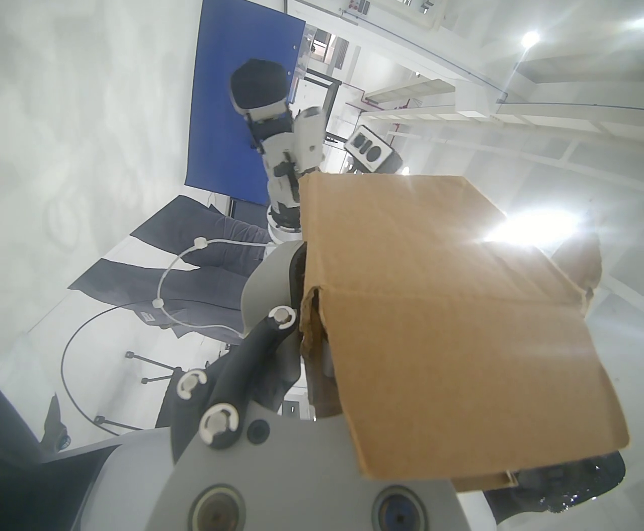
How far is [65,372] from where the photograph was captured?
45.98 inches

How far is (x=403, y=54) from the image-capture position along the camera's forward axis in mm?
4583

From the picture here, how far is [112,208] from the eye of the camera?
0.29 m

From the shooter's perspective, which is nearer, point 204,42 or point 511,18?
point 204,42

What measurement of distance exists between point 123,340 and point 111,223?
76.62 inches

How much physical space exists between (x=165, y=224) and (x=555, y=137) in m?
6.23

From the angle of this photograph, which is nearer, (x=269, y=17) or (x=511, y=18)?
(x=269, y=17)

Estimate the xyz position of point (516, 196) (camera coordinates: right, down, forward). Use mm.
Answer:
(4024, -1352, 4580)

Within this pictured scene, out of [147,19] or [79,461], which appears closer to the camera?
[147,19]

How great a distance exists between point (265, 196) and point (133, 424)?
2.51 metres

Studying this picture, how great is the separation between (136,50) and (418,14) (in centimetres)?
645.2

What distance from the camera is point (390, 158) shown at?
251 millimetres

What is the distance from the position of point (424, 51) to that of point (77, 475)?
661.5 centimetres

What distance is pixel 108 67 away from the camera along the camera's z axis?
0.728 ft

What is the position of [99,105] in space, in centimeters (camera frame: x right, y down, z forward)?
(-21.7, -16.1, 22.7)

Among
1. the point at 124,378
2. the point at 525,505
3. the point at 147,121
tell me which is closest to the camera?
the point at 147,121

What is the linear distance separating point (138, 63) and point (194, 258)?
663mm

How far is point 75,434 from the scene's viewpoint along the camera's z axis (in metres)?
1.25

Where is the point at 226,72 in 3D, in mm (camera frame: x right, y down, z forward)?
(-174, -385, 465)

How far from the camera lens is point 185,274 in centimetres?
79.2

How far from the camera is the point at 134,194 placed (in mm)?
334

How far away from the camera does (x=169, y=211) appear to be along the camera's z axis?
2.698 ft

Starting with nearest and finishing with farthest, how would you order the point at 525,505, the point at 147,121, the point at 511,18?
the point at 147,121, the point at 525,505, the point at 511,18
